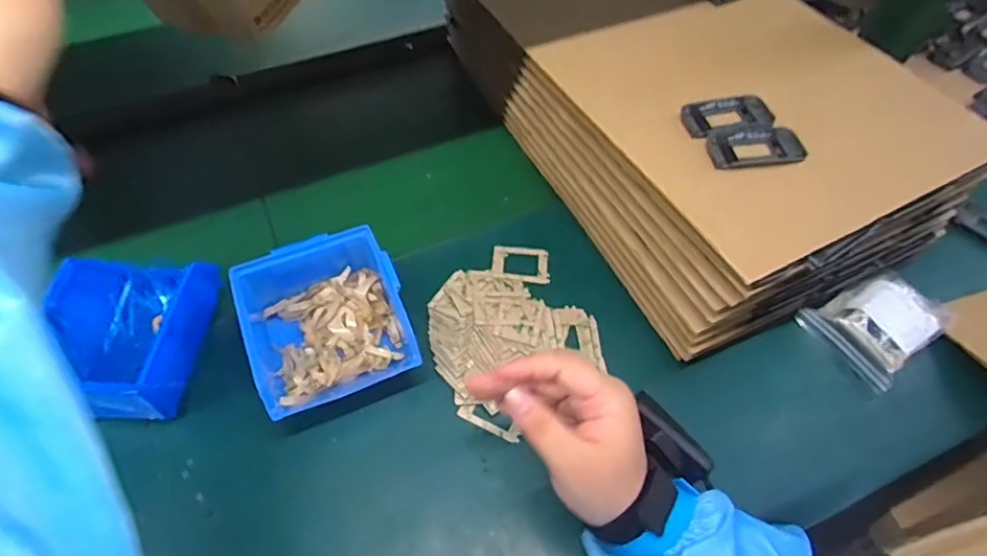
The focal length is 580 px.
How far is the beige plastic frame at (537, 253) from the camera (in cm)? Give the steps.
Opposite edges: (491, 268), (549, 273)
Actual size ≈ 5.8 cm
Size in pixels = √((549 − 491)² + (273 − 268)²) = 58 px
Distance from the camera = focal length × actual size ÷ size in pixels = 580 × 5.8 ÷ 58 = 58.0 cm
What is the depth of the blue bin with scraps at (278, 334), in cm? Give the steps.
Opposite edges: (244, 345), (399, 287)
Actual size ≈ 14.0 cm
Size in pixels = √((399 − 244)² + (345 − 287)²) = 165 px
Distance from the camera = focal length × actual size ÷ size in pixels = 580 × 14.0 ÷ 165 = 49.2 cm
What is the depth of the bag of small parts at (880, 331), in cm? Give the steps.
Opposite edges: (799, 311), (890, 388)
Actual size ≈ 10.7 cm
Size in pixels = √((890 − 799)² + (388 − 311)²) = 119 px
Distance from the camera = focal length × actual size ÷ size in pixels = 580 × 10.7 ÷ 119 = 52.2 cm
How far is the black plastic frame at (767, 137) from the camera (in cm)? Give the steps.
Opposite edges: (706, 151), (801, 142)
Actual size ≈ 7.9 cm
Size in pixels = √((801 − 706)² + (151 − 142)²) = 95 px
Distance from the camera = focal length × actual size ÷ size in pixels = 580 × 7.9 ÷ 95 = 48.2 cm
